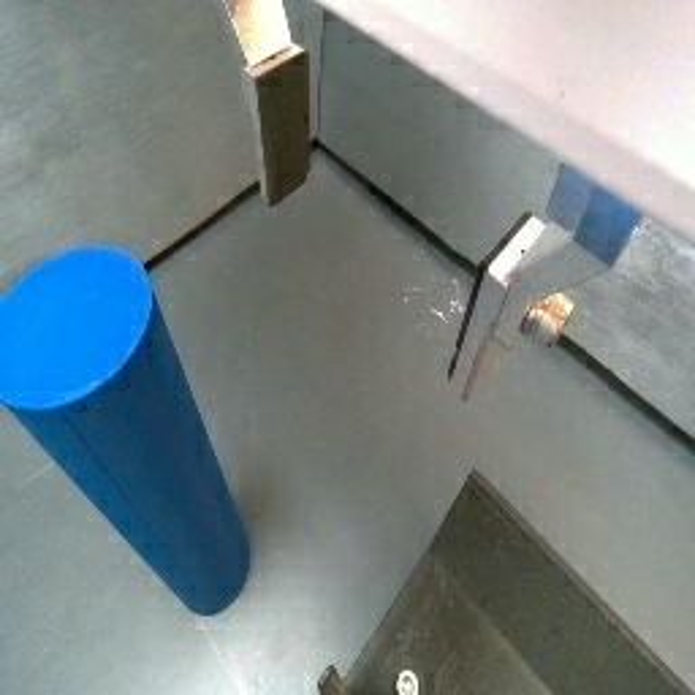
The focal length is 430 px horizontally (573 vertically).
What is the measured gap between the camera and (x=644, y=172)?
0.192 ft

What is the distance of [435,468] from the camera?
248mm

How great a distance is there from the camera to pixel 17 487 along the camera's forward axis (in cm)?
24.2

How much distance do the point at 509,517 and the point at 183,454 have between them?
14.7 centimetres

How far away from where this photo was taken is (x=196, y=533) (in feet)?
0.520

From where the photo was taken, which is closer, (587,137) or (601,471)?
(587,137)

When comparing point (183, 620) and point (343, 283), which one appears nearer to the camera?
point (183, 620)

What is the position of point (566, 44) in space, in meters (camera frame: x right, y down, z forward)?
(0.034, -0.034, 0.063)

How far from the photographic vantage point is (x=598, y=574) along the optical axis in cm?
22.0

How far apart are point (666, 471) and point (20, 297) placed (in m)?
0.313

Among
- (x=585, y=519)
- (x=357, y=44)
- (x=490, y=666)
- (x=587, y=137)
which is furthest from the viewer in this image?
(x=357, y=44)

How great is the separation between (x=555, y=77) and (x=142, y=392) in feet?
0.330

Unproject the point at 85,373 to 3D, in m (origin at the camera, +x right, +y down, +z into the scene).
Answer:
(-0.058, 0.004, 0.096)

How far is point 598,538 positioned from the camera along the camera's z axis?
229mm

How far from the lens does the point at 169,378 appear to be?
0.391ft

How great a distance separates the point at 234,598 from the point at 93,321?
0.483 ft

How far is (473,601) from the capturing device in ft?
0.681

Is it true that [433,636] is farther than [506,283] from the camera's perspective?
Yes

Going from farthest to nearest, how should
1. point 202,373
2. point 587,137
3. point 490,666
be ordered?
point 202,373, point 490,666, point 587,137

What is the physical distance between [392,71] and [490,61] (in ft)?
0.994

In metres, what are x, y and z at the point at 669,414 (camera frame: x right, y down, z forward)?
(0.198, 0.029, 0.252)

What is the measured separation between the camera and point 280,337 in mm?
293

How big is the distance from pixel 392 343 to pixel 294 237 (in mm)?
108
